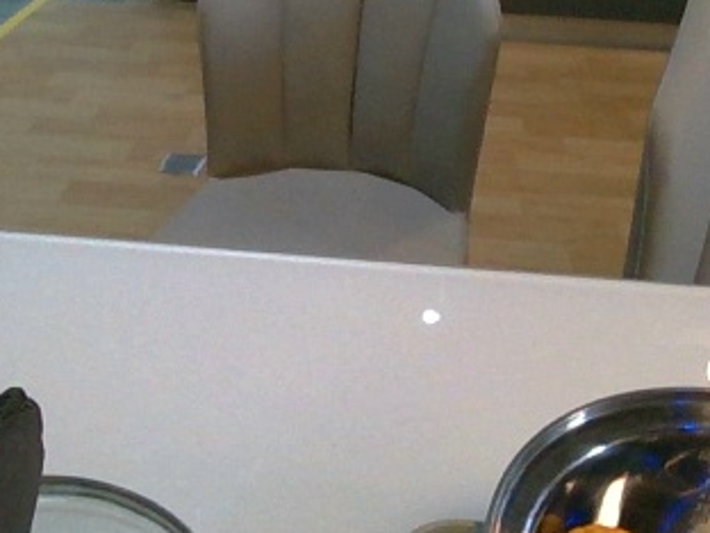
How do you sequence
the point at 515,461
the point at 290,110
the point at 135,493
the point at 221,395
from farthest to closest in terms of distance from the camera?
the point at 290,110 → the point at 221,395 → the point at 135,493 → the point at 515,461

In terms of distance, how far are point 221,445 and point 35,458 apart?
0.516 meters

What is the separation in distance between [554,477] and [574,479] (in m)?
0.013

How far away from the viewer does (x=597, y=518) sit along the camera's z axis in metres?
0.425

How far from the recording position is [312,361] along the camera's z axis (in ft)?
2.252

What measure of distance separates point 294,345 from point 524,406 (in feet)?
0.584

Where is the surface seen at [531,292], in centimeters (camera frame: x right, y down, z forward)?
(14.9, 2.2, 77.7)

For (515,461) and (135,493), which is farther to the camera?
(135,493)

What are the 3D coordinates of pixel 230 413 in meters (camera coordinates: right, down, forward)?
(-0.086, 0.102, 0.632)

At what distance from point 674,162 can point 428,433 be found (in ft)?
2.088

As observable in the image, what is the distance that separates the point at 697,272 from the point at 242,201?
705 mm

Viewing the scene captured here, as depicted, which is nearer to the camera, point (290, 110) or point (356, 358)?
point (356, 358)

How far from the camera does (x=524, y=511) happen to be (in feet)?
1.277

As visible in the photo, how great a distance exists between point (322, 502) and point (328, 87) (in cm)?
105.8

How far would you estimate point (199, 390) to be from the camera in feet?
2.138

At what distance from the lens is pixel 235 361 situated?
68.2 centimetres

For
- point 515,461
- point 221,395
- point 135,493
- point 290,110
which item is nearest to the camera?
point 515,461

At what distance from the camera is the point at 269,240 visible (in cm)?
138.8

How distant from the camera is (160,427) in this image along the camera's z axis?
2.022 ft

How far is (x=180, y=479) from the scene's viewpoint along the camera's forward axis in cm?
57.4

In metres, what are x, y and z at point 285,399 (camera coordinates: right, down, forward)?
(-0.050, 0.094, 0.649)

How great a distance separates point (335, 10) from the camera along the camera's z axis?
4.750ft
